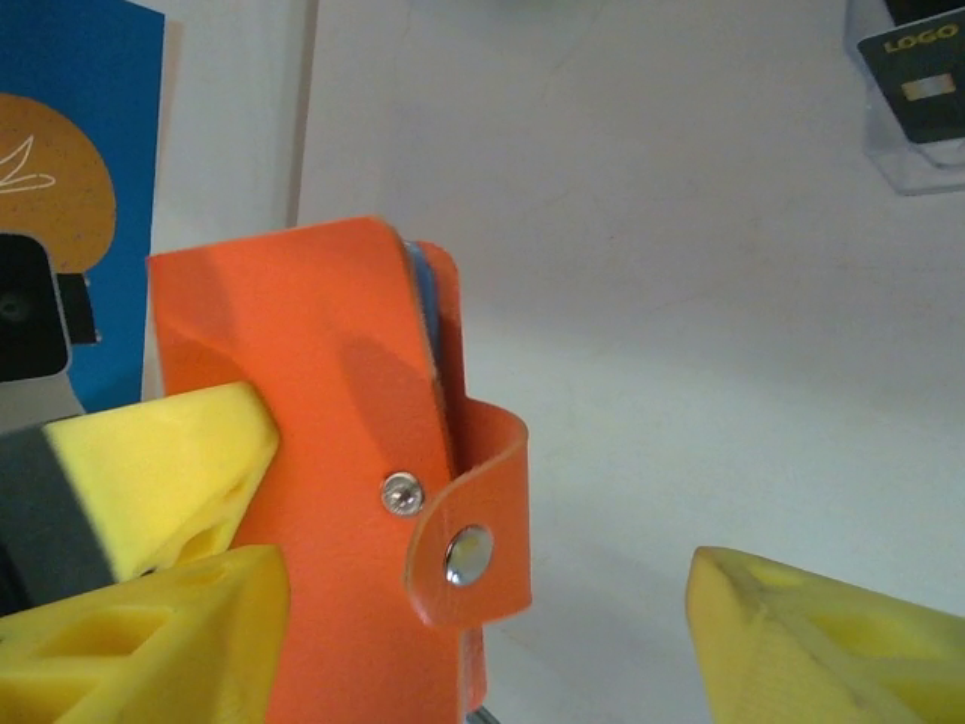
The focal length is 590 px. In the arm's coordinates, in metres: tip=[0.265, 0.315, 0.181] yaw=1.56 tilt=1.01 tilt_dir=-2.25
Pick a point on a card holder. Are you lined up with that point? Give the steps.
Card holder: pixel (303, 438)
Spot straight below the gripper: (875, 491)
Gap right in the image: about -0.037 m
Gap up in the image: about 0.021 m
Image right, in the arm's axes = (cos(yaw), sin(yaw)) = (cos(1.56), sin(1.56)) = (0.011, 1.000)
Image up, in the arm's axes = (-sin(yaw), cos(yaw)) = (-1.000, 0.011)
Move = gap right * image right + gap up * image up = -0.037 * (0.011, 1.000) + 0.021 * (-1.000, 0.011) = (-0.021, -0.037) m
Goal = tip + move = (0.265, 0.315) + (-0.021, -0.037) = (0.244, 0.278) m
Distance to move = sqrt((-0.021)^2 + (-0.037)^2) = 0.043 m
Lined up (within 0.02 m)? 0.043 >= 0.02, so no
